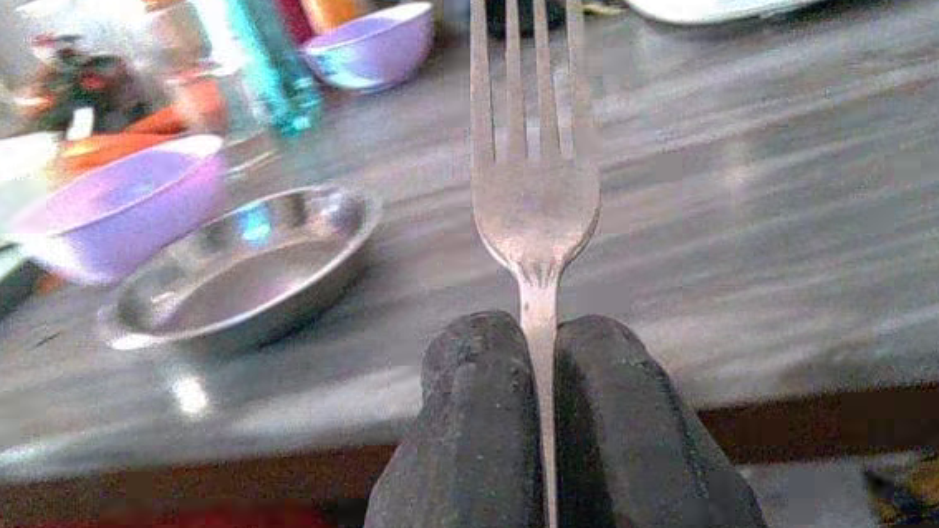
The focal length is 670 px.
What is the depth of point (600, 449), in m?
0.07
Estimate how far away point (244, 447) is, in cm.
28.4
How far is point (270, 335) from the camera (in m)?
0.32
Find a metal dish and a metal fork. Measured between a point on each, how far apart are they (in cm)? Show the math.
Metal dish: at (259, 270), depth ≈ 39.0 cm
Metal fork: at (534, 201), depth ≈ 11.6 cm
Offset in the image plane ≈ 13.4 cm
Depth offset = 39.0 - 11.6 = 27.4 cm
Straight-line distance = sqrt(offset in the image plane^2 + depth offset^2) = sqrt(13.4^2 + 27.4^2) = 30.5 cm
